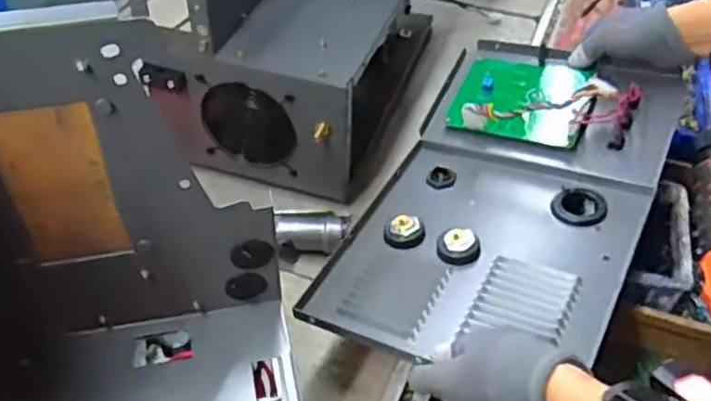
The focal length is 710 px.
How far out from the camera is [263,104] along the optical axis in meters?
0.750

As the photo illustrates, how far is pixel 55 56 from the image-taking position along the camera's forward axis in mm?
325

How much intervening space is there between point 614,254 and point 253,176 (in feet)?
1.257

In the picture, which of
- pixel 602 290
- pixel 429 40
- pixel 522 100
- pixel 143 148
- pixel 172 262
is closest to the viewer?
pixel 143 148

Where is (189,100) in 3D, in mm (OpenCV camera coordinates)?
(-180, -109, 761)

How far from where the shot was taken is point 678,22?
68.5cm

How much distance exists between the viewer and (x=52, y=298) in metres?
0.471

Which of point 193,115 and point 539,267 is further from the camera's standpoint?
point 193,115

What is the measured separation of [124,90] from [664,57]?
1.768 feet

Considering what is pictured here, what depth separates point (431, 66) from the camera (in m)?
1.028

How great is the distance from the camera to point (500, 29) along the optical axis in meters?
1.078

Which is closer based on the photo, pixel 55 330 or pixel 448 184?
pixel 55 330

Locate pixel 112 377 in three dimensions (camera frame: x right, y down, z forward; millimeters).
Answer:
(-169, 123, 483)

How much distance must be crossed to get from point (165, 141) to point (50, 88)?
66 mm

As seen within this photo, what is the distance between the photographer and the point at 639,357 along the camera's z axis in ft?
2.176

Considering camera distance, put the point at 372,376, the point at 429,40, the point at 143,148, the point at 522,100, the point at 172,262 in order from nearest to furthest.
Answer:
the point at 143,148, the point at 172,262, the point at 372,376, the point at 522,100, the point at 429,40

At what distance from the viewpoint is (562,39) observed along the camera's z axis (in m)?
1.063

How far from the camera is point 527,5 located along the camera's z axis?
113.4 centimetres

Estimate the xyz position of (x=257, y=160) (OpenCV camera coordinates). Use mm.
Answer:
(-111, -46, 798)

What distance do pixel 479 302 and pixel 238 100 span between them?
0.336 metres

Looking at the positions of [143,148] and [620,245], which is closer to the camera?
[143,148]

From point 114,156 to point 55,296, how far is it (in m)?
0.149

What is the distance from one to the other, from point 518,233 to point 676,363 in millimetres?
179
